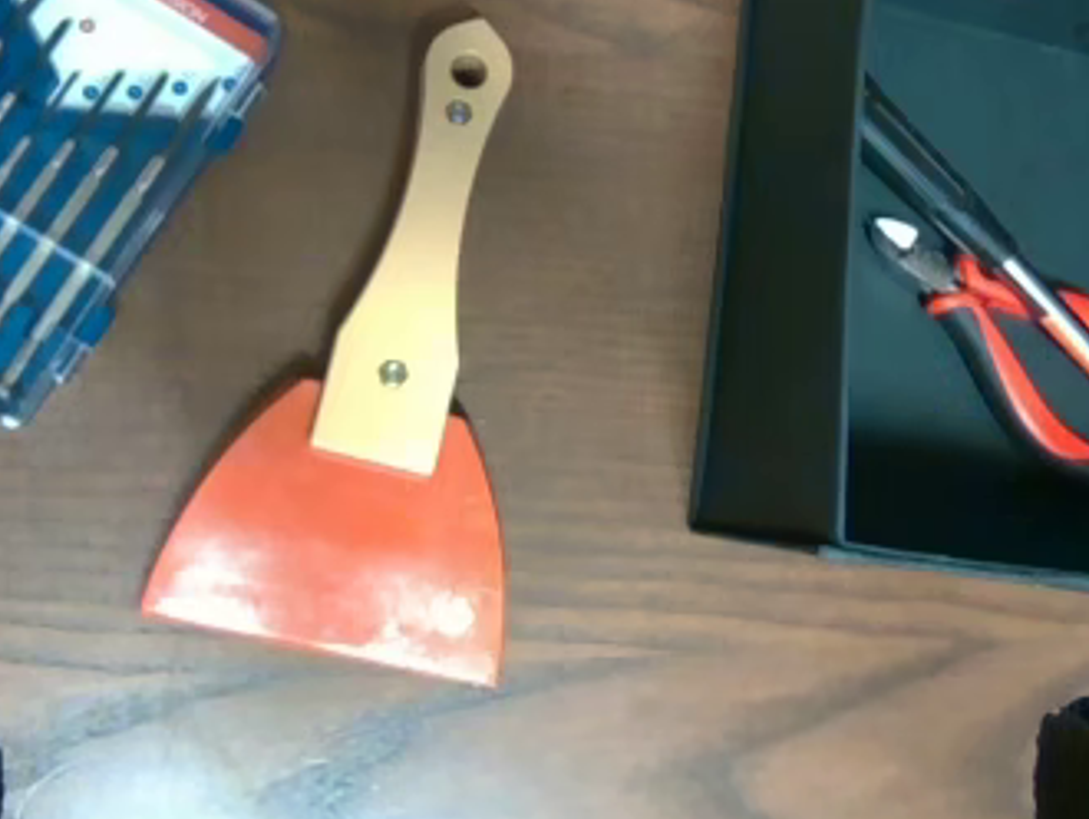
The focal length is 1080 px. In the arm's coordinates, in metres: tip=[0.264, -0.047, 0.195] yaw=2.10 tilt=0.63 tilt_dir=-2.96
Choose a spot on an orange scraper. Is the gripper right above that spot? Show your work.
Orange scraper: at (331, 553)
Going straight down, the gripper lands at: (334, 597)
Gap right in the picture ≈ -0.001 m
Gap up in the picture ≈ 0.012 m
Picture right, in the arm's axes = (cos(yaw), sin(yaw)) = (cos(2.10), sin(2.10)) = (-0.505, 0.863)
Picture up, in the arm's axes = (-sin(yaw), cos(yaw)) = (-0.863, -0.505)
Move = gap right × picture right + gap up × picture up = -0.001 × (-0.505, 0.863) + 0.012 × (-0.863, -0.505) = (-0.010, -0.007) m
New position = tip + move = (0.264, -0.047) + (-0.010, -0.007) = (0.254, -0.054) m
Length of the move = √((-0.010)² + (-0.007)²) = 0.012 m
Lined up (within 0.02 m)? 0.012 < 0.02, so yes
